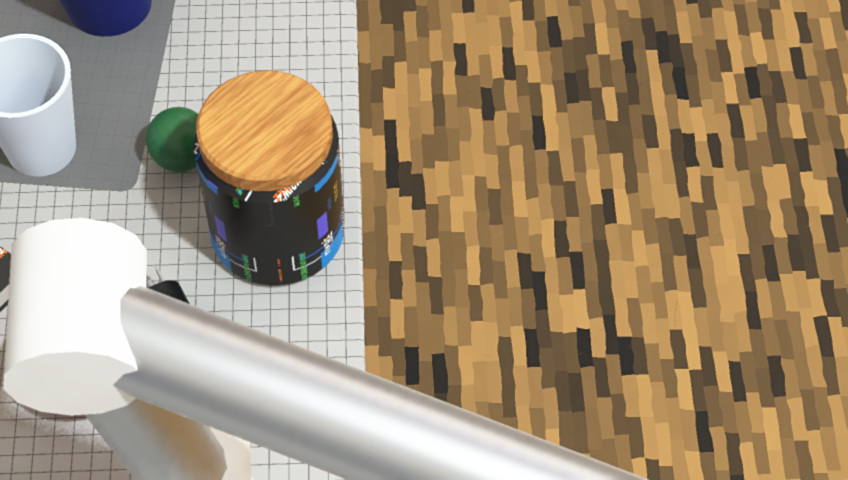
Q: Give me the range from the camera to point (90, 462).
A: ~103.3 centimeters
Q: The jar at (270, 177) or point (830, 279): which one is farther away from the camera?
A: point (830, 279)
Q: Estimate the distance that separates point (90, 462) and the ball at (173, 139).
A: ~21.5 centimeters
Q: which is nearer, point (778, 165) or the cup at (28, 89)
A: the cup at (28, 89)
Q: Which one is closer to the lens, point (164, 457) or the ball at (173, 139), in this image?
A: point (164, 457)
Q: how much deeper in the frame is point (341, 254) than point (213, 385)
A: ~37.2 centimeters
